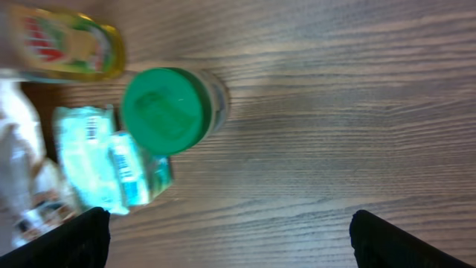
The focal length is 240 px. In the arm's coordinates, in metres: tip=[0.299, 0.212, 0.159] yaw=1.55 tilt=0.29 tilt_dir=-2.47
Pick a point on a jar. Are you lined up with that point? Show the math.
Jar: pixel (166, 110)
Spot straight below the gripper: (265, 135)
Error right in the image: about -0.068 m
Error up in the image: about 0.033 m
Image right, in the arm's axes = (cos(yaw), sin(yaw)) = (cos(1.55), sin(1.55)) = (0.021, 1.000)
Image up, in the arm's axes = (-sin(yaw), cos(yaw)) = (-1.000, 0.021)
Move = error right * image right + error up * image up = -0.068 * (0.021, 1.000) + 0.033 * (-1.000, 0.021) = (-0.034, -0.067) m
Goal = tip + move = (0.299, 0.212) + (-0.034, -0.067) = (0.265, 0.145) m
Distance to move = sqrt((-0.034)^2 + (-0.067)^2) = 0.075 m
Lined up (within 0.02 m)? 0.075 >= 0.02, so no
